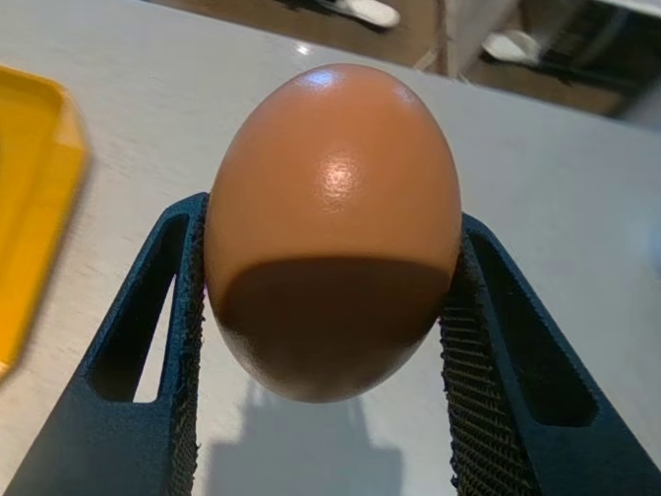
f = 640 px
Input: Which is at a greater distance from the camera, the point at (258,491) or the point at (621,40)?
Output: The more distant is the point at (621,40).
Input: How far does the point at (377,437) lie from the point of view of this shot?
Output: About 17.6 in from the camera.
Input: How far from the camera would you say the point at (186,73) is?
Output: It's roughly 21.3 in from the lens.
